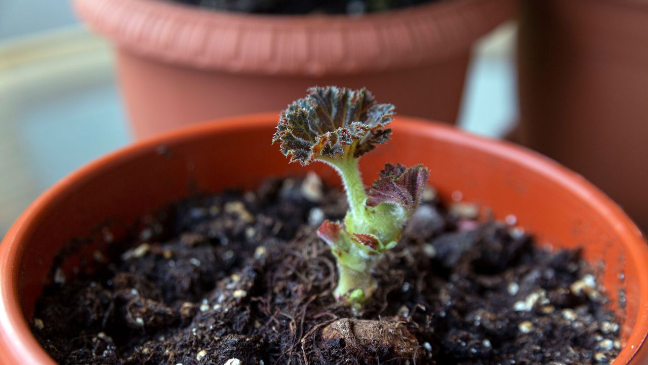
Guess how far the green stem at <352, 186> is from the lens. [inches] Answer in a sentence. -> It's roughly 6.6 inches from the lens.
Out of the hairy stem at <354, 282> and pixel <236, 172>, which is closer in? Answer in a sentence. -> The hairy stem at <354, 282> is closer.
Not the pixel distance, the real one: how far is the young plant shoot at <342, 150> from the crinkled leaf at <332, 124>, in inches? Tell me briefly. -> 0.4 inches
